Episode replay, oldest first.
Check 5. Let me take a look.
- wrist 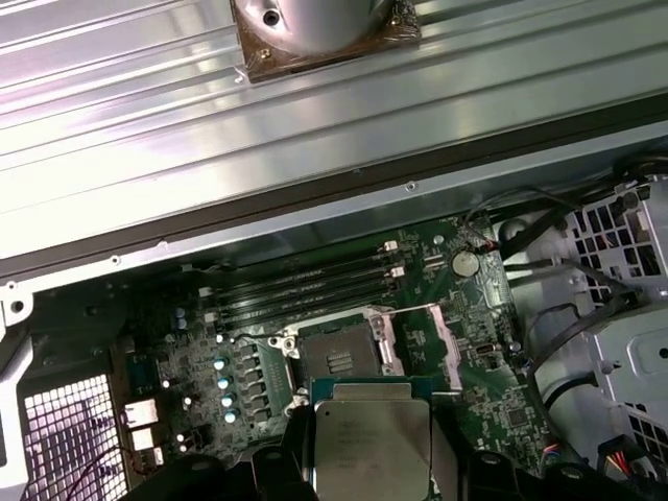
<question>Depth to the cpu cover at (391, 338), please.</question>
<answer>31.3cm</answer>
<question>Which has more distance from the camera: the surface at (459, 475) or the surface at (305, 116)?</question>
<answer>the surface at (305, 116)</answer>
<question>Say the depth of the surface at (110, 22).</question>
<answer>39.1cm</answer>
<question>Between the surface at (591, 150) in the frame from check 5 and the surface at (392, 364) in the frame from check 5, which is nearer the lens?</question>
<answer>the surface at (591, 150) in the frame from check 5</answer>
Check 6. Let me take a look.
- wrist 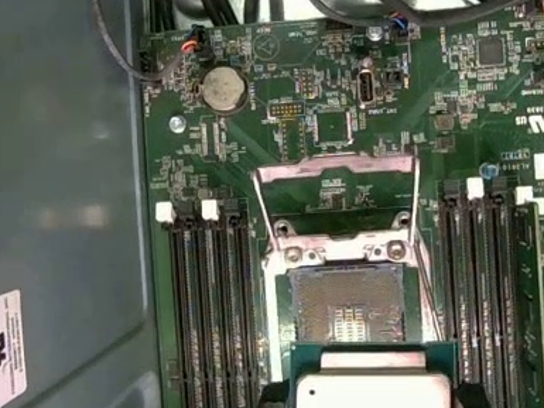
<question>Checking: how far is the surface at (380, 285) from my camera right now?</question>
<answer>25.1cm</answer>
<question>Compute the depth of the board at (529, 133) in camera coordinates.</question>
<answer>24.3cm</answer>
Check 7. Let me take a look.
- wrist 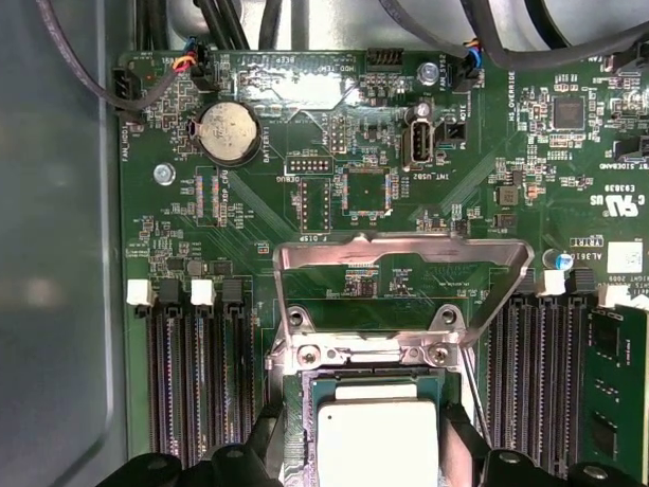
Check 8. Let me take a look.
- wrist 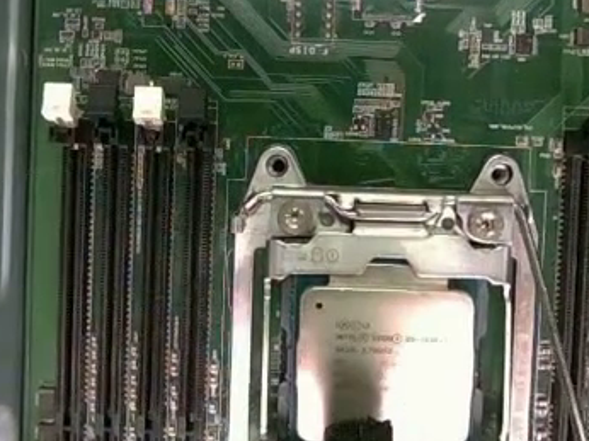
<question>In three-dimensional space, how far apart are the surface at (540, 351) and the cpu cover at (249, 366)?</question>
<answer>7.3cm</answer>
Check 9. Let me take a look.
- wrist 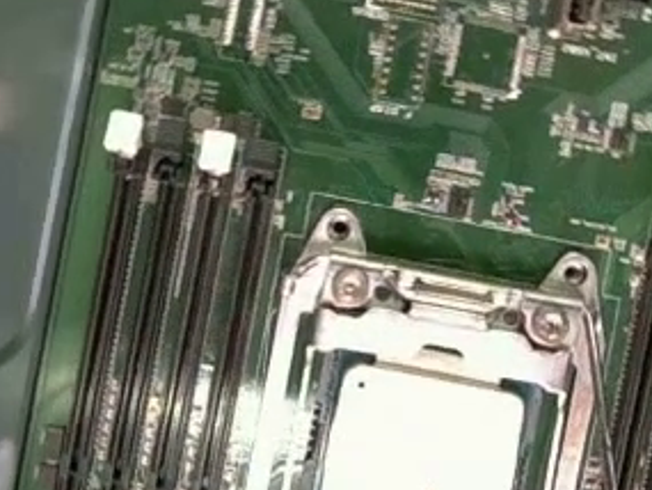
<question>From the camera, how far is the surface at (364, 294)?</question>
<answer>20.6cm</answer>
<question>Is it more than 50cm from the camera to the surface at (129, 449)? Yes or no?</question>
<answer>no</answer>
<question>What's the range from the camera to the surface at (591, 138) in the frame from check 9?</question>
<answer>20.9cm</answer>
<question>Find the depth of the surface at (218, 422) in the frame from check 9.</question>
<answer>21.3cm</answer>
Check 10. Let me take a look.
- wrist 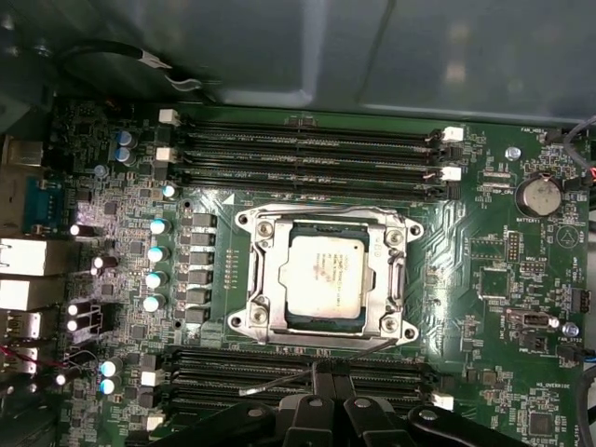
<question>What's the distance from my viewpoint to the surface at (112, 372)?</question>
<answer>19.3cm</answer>
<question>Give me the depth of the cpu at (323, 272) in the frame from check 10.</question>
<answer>19.4cm</answer>
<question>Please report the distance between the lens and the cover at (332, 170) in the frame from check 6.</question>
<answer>25.6cm</answer>
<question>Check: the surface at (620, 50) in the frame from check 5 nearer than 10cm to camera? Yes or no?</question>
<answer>no</answer>
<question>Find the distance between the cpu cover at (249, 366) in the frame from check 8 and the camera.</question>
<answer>17.0cm</answer>
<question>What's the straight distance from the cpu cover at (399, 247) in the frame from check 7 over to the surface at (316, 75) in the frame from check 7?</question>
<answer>6.8cm</answer>
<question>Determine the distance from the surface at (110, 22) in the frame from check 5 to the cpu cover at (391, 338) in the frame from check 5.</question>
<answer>39.3cm</answer>
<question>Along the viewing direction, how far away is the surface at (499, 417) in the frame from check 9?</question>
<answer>20.6cm</answer>
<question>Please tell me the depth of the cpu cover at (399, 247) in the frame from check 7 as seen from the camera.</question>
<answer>15.0cm</answer>
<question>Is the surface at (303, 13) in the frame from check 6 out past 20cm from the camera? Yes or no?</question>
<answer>yes</answer>
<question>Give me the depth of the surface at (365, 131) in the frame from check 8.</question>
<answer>16.8cm</answer>
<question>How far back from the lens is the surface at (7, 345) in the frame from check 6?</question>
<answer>16.4cm</answer>
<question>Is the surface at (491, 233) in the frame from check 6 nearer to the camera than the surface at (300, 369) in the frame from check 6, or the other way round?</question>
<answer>the surface at (300, 369) in the frame from check 6</answer>
